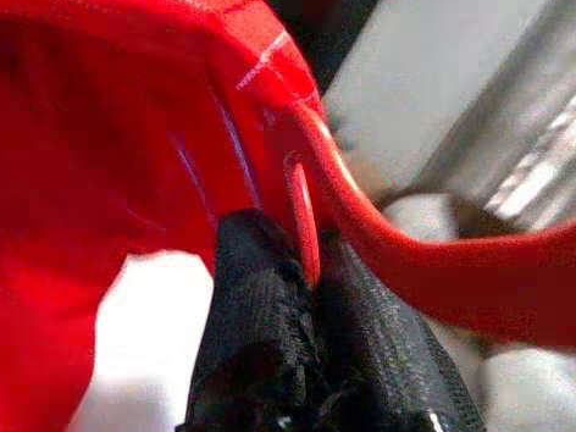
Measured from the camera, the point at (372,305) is 6.4 cm away.
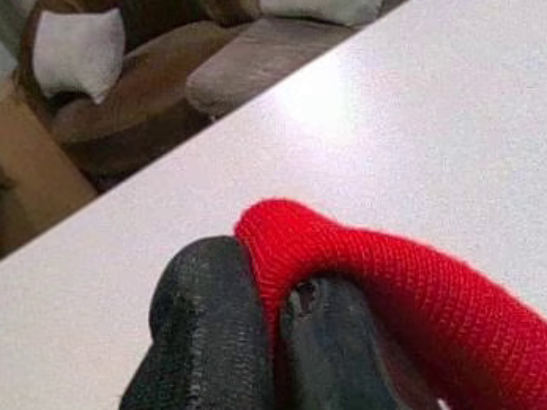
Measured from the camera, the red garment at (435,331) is 8.2 cm away.
